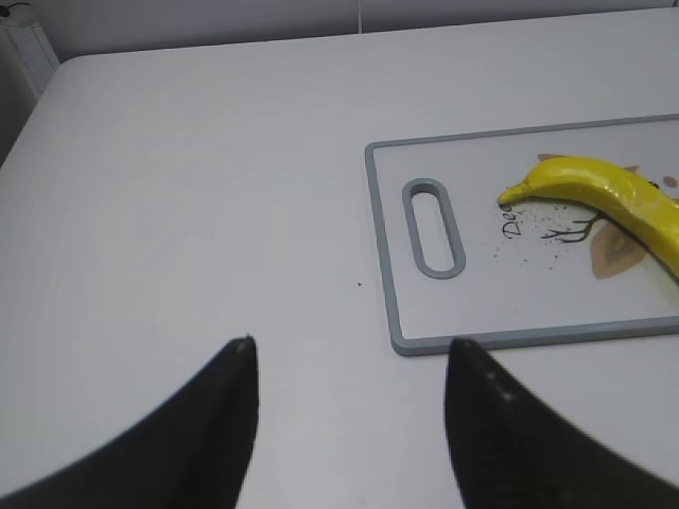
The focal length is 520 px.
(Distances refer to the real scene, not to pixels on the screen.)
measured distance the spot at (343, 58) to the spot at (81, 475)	626 millimeters
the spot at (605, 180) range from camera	422 millimeters
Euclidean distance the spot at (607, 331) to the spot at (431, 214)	164 millimeters
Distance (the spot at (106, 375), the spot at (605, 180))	413 millimeters
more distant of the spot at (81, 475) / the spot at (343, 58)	The spot at (343, 58)
